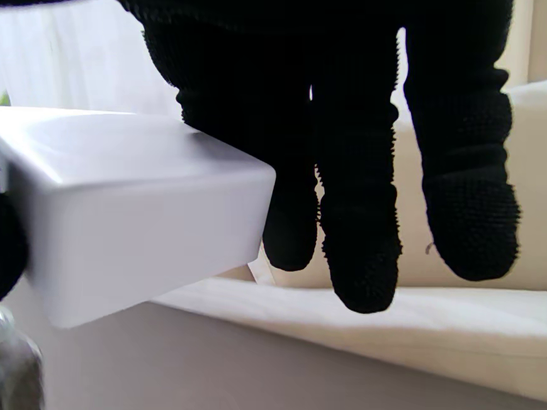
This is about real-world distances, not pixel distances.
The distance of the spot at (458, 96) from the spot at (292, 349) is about 42.3 cm.
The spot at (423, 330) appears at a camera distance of 38.4 cm.
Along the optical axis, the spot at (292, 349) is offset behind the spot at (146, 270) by 36.2 cm.
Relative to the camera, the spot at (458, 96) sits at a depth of 7.3 cm.
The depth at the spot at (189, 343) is 46.3 cm.
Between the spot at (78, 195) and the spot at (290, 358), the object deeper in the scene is the spot at (290, 358).
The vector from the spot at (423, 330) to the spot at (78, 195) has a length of 41.0 cm.
